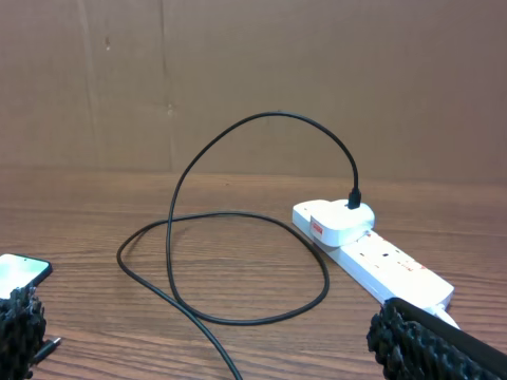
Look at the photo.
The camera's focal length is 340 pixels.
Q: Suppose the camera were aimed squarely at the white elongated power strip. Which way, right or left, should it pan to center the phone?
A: left
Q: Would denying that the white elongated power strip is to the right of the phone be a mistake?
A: yes
